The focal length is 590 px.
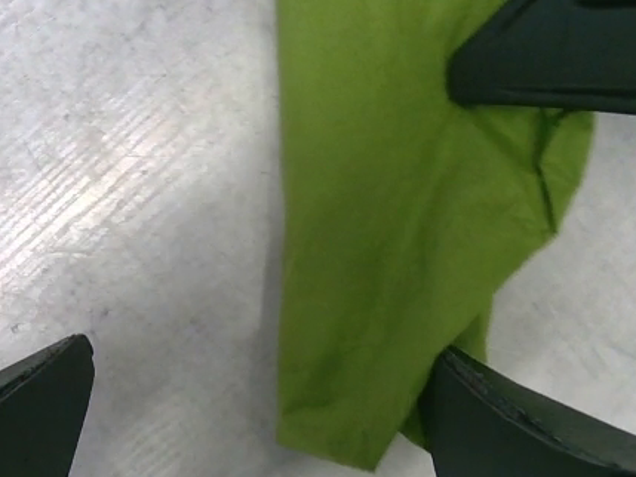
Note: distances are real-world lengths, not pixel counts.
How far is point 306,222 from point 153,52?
6.0cm

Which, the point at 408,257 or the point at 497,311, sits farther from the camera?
the point at 497,311

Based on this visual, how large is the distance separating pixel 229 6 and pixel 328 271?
0.245ft

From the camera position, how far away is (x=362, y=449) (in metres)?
0.152

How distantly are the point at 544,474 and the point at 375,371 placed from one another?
74 mm

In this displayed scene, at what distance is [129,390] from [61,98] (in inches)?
3.14

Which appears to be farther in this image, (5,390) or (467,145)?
(467,145)

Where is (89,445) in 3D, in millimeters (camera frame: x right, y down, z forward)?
(-63, 57, 154)

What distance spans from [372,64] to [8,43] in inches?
3.64

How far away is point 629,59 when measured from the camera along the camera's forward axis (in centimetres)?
13.2

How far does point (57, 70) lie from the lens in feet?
0.485

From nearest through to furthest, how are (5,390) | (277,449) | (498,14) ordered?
(5,390), (498,14), (277,449)

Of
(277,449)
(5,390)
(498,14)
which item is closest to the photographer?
(5,390)

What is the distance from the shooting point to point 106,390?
0.154m

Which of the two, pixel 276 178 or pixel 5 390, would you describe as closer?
pixel 5 390

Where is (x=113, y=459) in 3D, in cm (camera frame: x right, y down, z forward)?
(-5.7, 6.2, 15.6)

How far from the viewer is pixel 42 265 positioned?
5.87 inches

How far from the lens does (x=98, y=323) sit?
0.153 m

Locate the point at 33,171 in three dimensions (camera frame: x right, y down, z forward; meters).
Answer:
(-0.074, -0.018, 0.148)

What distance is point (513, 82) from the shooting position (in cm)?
14.8

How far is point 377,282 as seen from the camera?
15.4 cm

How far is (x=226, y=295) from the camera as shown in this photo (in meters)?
0.160

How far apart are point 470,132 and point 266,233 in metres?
0.061
